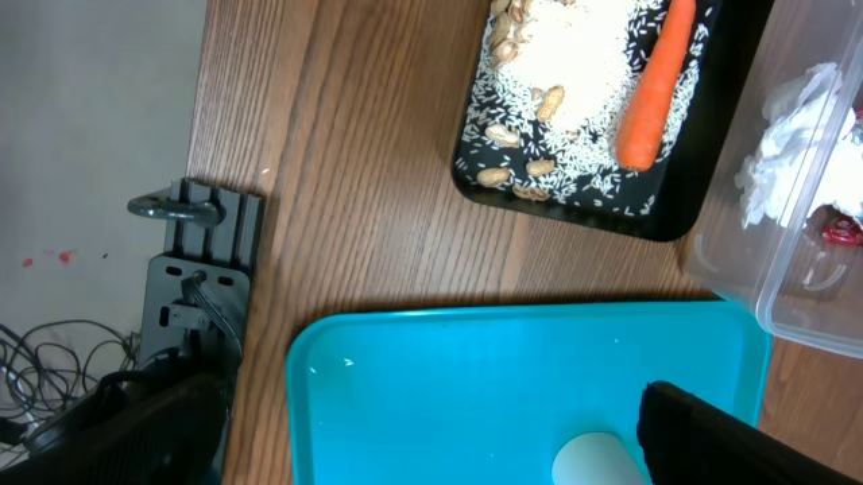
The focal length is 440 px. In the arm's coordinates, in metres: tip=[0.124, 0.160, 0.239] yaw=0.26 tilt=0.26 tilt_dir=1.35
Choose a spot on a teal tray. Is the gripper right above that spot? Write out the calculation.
Teal tray: at (445, 396)
Spot straight below the gripper: (393, 215)
Error right in the image ≈ 0.042 m
Error up in the image ≈ -0.157 m
Image right, in the arm's axes = (cos(yaw), sin(yaw)) = (cos(0.26), sin(0.26)) = (0.966, 0.257)
Image up, in the arm's axes = (-sin(yaw), cos(yaw)) = (-0.257, 0.966)
Move = error right × image right + error up × image up = 0.042 × (0.966, 0.257) + (-0.157) × (-0.257, 0.966) = (0.081, -0.141) m
Goal = tip + move = (0.124, 0.160) + (0.081, -0.141) = (0.205, 0.019) m
Length of the move = √(0.081² + (-0.141)²) = 0.163 m
Lined up (within 0.02 m)? 0.163 ≥ 0.02, so no
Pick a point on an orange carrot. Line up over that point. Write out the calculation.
Orange carrot: at (642, 128)
Spot straight below the gripper: (393, 215)
Error right in the image ≈ 0.177 m
Error up in the image ≈ 0.066 m
Image right, in the arm's axes = (cos(yaw), sin(yaw)) = (cos(0.26), sin(0.26)) = (0.966, 0.257)
Image up, in the arm's axes = (-sin(yaw), cos(yaw)) = (-0.257, 0.966)
Move = error right × image right + error up × image up = 0.177 × (0.966, 0.257) + 0.066 × (-0.257, 0.966) = (0.154, 0.109) m
Goal = tip + move = (0.124, 0.160) + (0.154, 0.109) = (0.278, 0.269) m
Length of the move = √(0.154² + 0.109²) = 0.189 m
Lined up before the move (within 0.02 m)? 0.189 ≥ 0.02, so no
